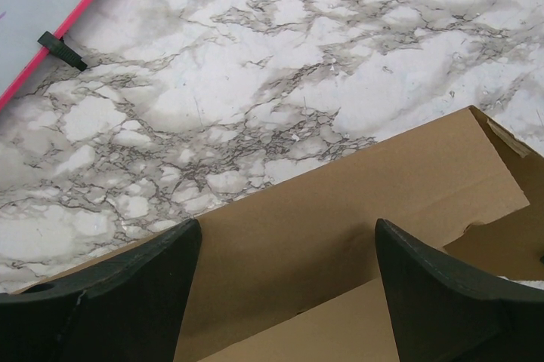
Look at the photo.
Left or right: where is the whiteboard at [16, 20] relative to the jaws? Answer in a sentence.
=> In the photo, the whiteboard at [16, 20] is found to the left of the gripper.
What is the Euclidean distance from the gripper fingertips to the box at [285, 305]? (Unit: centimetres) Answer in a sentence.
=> Right now, the box at [285, 305] is 3.6 centimetres from the gripper tips.
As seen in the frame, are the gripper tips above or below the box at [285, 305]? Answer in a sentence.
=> In the frame, the gripper tips are above the box at [285, 305].
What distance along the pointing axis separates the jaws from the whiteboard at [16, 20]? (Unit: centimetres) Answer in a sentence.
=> Moving straight along its axis, the tool tip reaches the level of the whiteboard at [16, 20] after 20.3 centimetres.
